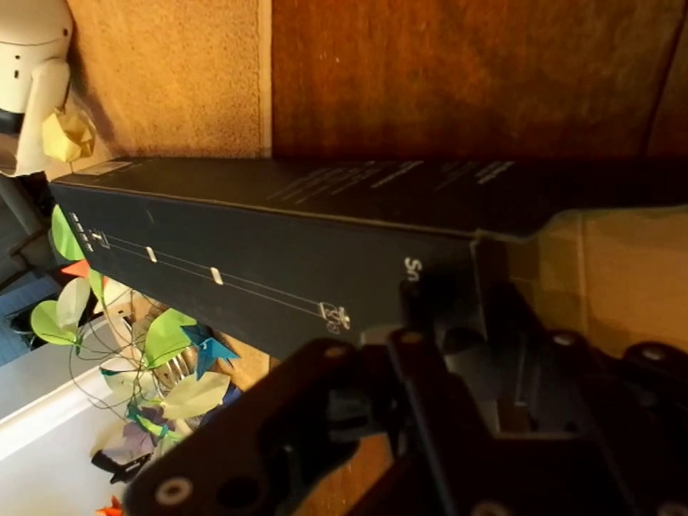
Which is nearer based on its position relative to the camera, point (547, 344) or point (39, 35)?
point (547, 344)

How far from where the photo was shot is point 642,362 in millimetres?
115

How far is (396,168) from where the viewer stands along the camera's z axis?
0.722ft

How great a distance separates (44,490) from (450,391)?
6.296 feet

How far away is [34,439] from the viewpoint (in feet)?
5.174

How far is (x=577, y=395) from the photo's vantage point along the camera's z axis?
0.315 feet

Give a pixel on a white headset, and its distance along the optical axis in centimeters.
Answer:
[2,50], 40.7 centimeters

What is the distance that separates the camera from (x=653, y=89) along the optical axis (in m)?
0.156

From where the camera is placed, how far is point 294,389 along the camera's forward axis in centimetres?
10.5

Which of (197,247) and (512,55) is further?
(197,247)

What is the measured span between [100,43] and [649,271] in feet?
1.393

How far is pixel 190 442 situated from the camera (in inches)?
3.59

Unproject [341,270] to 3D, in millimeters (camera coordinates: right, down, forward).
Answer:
(-1, 4, 188)

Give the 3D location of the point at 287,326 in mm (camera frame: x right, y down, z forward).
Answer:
(-26, 31, 239)

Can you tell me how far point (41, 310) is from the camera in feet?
1.893

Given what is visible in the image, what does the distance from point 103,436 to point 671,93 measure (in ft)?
6.281

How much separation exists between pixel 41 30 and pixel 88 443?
160.6cm

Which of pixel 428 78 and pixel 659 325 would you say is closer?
pixel 659 325
